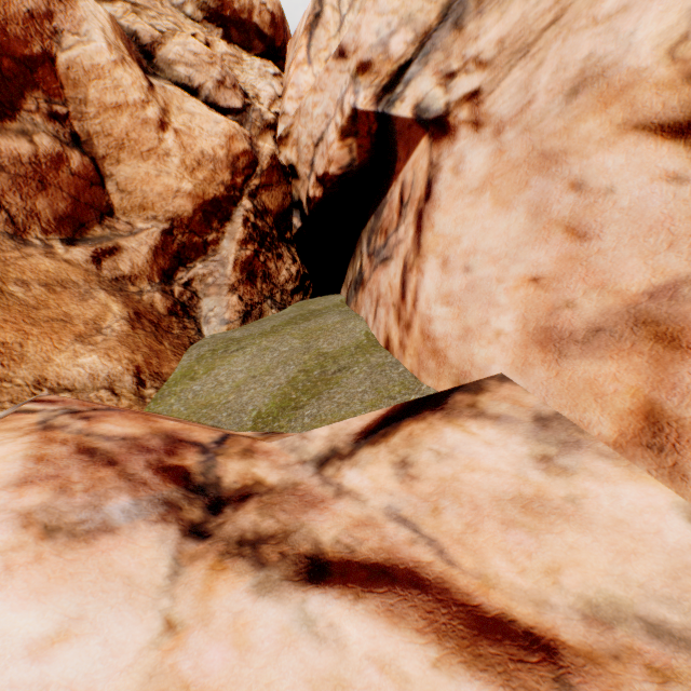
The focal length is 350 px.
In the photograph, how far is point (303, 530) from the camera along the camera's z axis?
9.27ft

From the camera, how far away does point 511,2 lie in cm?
471

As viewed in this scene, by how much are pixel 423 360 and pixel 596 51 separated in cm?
395

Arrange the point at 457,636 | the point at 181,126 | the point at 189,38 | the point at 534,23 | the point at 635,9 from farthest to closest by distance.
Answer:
1. the point at 189,38
2. the point at 181,126
3. the point at 534,23
4. the point at 635,9
5. the point at 457,636

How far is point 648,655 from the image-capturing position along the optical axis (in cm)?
189

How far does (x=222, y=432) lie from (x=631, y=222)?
15.3ft

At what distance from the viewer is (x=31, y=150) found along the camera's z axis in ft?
21.6

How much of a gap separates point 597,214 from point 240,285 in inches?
349

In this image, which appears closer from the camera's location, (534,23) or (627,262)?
(627,262)

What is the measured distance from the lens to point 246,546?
272 centimetres

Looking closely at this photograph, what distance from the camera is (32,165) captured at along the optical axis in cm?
658

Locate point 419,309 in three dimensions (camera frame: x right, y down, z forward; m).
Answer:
(1.21, -0.59, 5.65)

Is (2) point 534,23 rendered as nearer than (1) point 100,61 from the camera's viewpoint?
Yes

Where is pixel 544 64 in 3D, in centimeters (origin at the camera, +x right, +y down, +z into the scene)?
(233, -329, 404)

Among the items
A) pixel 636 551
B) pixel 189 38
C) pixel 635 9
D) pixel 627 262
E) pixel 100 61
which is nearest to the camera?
pixel 636 551

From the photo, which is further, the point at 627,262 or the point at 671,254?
the point at 627,262

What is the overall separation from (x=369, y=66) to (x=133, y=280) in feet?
22.7

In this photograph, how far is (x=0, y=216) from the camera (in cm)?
627

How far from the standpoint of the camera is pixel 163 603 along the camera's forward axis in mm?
2354

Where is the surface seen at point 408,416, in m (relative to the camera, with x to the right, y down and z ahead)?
(0.70, 0.78, 3.82)

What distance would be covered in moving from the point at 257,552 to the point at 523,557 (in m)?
1.95

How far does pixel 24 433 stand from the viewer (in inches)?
148

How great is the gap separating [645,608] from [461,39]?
7.32 metres
